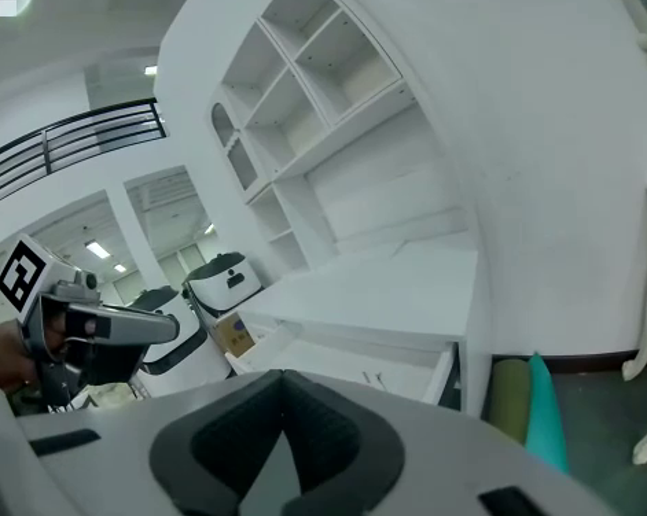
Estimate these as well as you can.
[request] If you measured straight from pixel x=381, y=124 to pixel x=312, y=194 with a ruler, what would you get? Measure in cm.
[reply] Approximately 50.4 cm.
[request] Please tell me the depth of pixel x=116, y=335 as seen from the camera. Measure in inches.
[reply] Close to 4.6 in.
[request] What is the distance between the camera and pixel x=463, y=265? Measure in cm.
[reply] 52.2 cm from the camera.
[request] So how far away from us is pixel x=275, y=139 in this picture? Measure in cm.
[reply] Roughly 101.4 cm from the viewpoint.
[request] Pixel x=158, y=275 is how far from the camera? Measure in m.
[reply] Maybe 1.736 m.
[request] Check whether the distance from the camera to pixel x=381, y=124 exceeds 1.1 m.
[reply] no
